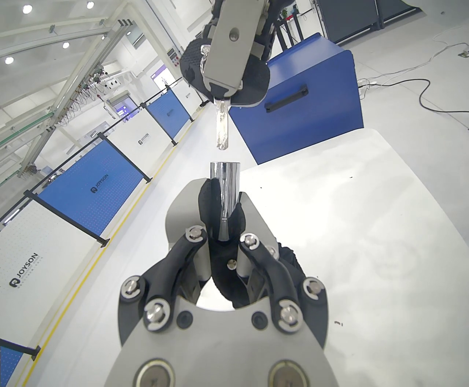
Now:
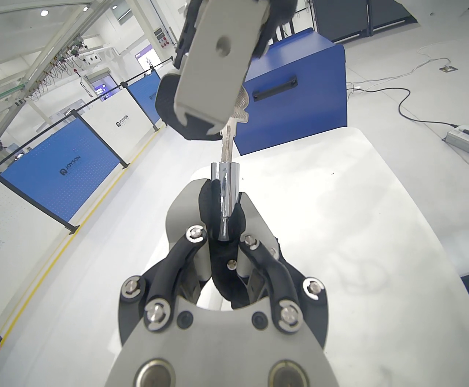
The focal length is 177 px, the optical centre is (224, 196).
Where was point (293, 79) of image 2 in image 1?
[303, 88]
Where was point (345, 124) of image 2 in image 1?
[361, 126]
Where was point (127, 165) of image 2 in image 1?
[150, 179]
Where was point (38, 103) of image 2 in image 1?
[67, 128]
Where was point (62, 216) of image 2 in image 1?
[94, 230]
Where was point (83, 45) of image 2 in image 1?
[104, 72]
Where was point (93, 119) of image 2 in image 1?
[117, 139]
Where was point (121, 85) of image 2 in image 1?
[140, 106]
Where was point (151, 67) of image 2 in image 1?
[166, 86]
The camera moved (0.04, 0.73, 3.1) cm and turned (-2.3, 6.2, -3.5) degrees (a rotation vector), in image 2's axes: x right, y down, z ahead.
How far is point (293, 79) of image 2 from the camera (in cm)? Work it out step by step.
Same point in image 1: (303, 88)
Lens distortion: small
With the camera's turn undone = (303, 88) rotated by (2.3, -6.2, 3.5) degrees = (289, 87)
Parallax in y = 87 - 79 = 8 px, too small to triangulate
Estimated depth ~ 51.1 cm
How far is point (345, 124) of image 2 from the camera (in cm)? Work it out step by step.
Same point in image 1: (361, 126)
Lens distortion: too large to triangulate
Estimated depth ~ 58.8 cm
